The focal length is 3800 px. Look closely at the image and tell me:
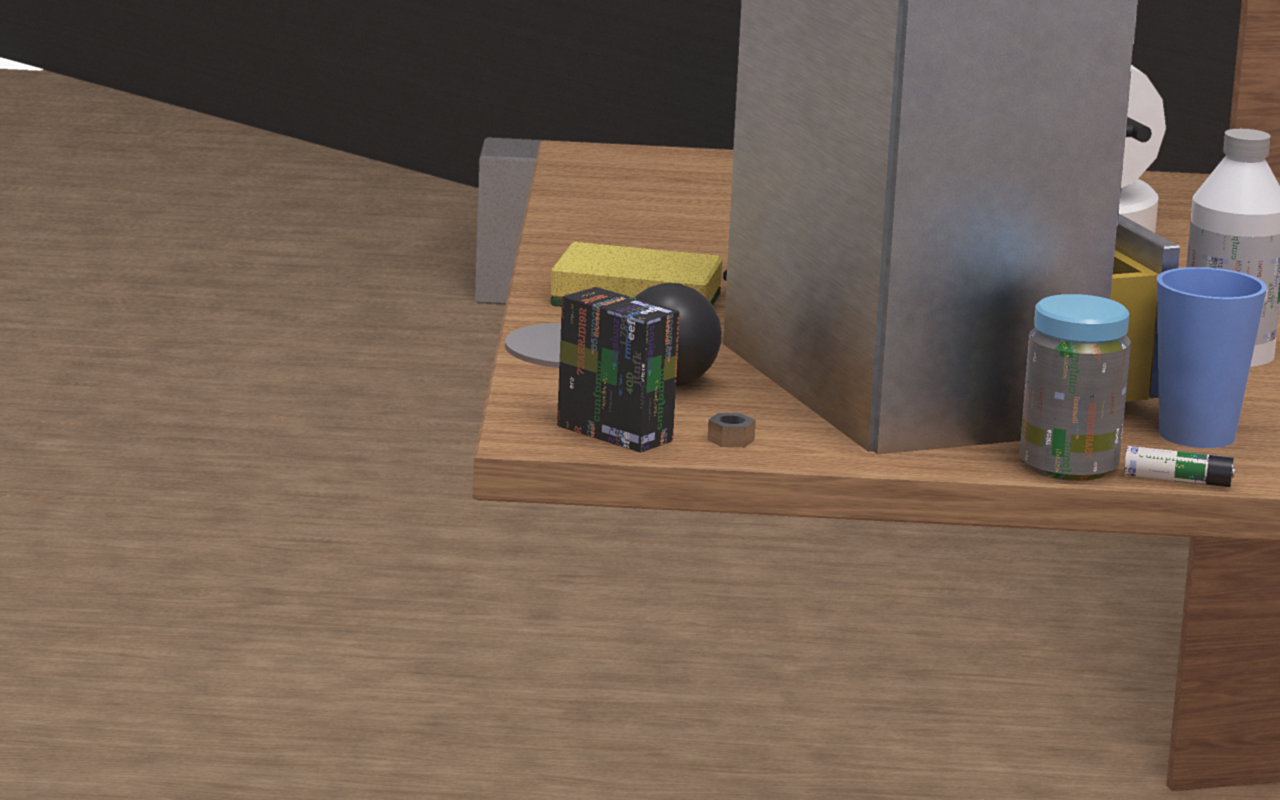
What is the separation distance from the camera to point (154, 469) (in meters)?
5.02

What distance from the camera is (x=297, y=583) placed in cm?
465.2

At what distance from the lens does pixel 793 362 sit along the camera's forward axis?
96.24 inches

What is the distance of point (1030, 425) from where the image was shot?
231.7 cm

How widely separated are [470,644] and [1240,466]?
2.22 meters

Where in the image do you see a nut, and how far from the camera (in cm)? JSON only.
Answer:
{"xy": [731, 430], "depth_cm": 234.4}

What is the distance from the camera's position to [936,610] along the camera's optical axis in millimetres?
4663

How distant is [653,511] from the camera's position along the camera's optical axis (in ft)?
16.25

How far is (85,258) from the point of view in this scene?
5.93 meters

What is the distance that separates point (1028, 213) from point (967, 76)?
101 millimetres

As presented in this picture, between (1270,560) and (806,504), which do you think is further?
(1270,560)

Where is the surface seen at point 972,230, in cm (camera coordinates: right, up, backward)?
(20.3, 10.4, -232.3)

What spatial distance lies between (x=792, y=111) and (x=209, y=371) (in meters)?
3.10

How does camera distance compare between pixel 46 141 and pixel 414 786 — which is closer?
pixel 414 786

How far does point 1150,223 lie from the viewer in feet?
9.26

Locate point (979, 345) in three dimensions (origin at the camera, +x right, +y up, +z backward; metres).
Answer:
(0.210, 0.034, -2.351)

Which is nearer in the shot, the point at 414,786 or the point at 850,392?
the point at 850,392

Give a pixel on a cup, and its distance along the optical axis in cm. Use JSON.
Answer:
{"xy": [1205, 352], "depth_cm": 236.1}

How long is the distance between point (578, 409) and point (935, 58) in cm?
31.1
